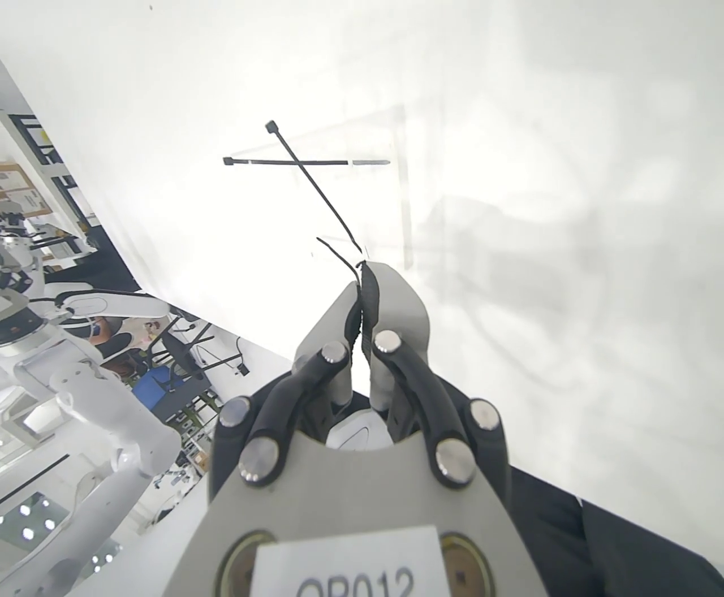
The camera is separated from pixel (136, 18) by 203 mm.
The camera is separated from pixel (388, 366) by 82 mm.
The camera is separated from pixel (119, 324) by 2329 mm.
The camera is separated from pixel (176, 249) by 390 mm.
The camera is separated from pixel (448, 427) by 63 mm.
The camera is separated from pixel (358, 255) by 193 mm.
